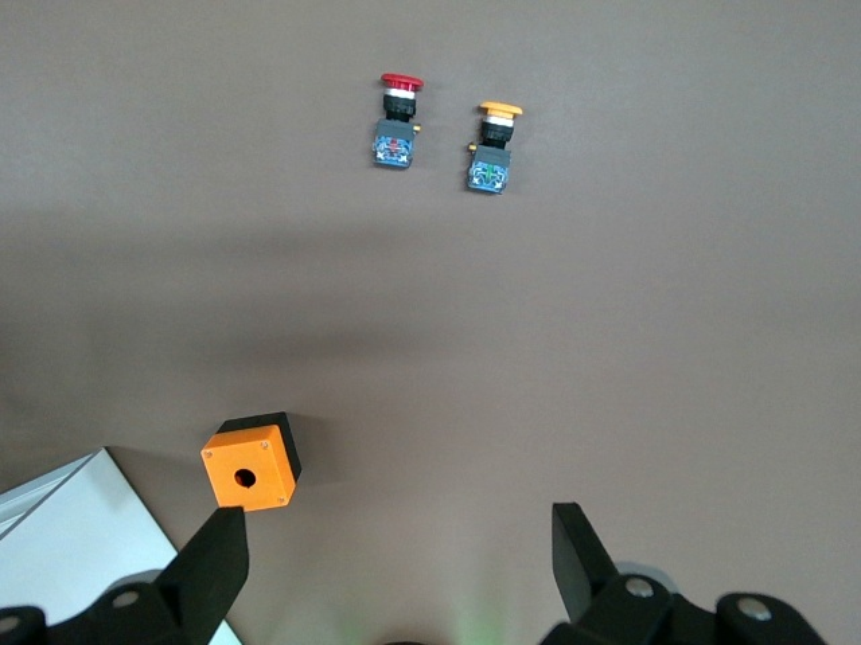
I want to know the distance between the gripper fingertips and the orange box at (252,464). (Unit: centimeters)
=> 40 cm
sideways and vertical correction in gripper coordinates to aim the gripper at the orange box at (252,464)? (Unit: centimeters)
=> left 17 cm; down 12 cm
